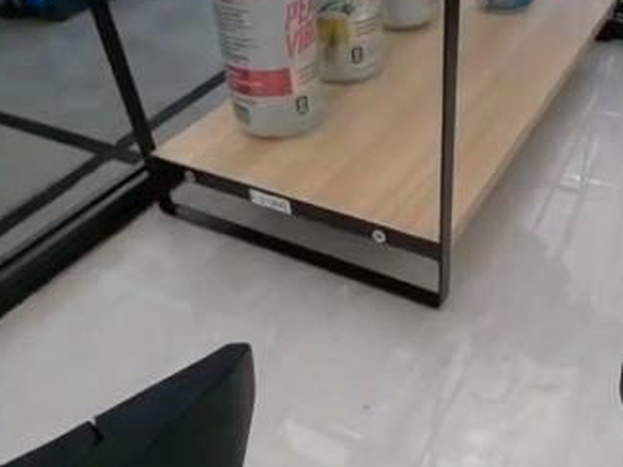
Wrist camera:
Between the point at (118, 396) and the point at (608, 16), which is nearer the lens?
[A] the point at (118, 396) [B] the point at (608, 16)
Answer: [A] the point at (118, 396)
how far away is the point at (404, 366) from the camera in this shot
[A] 31.3cm [B] 16.1cm
Answer: [A] 31.3cm
Please report the distance between the lens and the point at (504, 294).
[A] 34.4cm [B] 4.6cm [C] 9.0cm [D] 17.6cm
Answer: [A] 34.4cm
How far is the point at (297, 400) away from the point at (118, 396)?
[A] 4.8cm [B] 9.0cm [C] 2.6cm [D] 16.8cm
Answer: [B] 9.0cm
Can you tell how far the point at (297, 400) is from the camera?
[A] 30.4cm [B] 18.8cm
Answer: [A] 30.4cm
Distance of the point at (279, 441) from the lens?
[A] 14.0cm [B] 59.3cm [C] 122.2cm [D] 28.8cm
Answer: [D] 28.8cm
From this vantage point, how far off is the point at (239, 218)?
[A] 41.4cm [B] 11.8cm [C] 22.1cm
Answer: [A] 41.4cm
what's the real distance the point at (239, 218) to the point at (279, 441)
[A] 16.8cm [B] 26.8cm [C] 42.8cm
Answer: [A] 16.8cm
